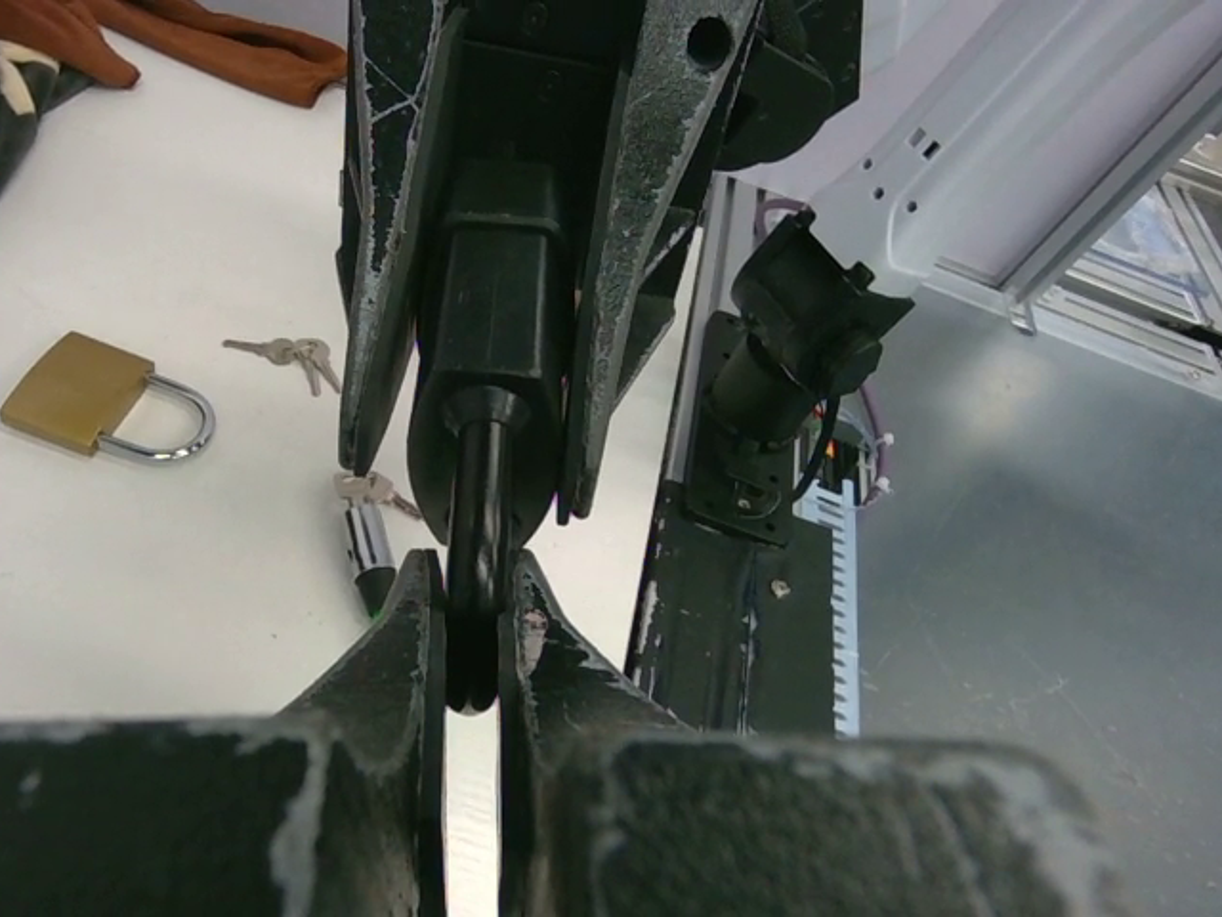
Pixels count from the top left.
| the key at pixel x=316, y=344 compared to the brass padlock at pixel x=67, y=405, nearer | The brass padlock. |
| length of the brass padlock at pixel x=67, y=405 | 0.100 m. |
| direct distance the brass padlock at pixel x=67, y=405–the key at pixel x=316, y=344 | 0.147 m. |
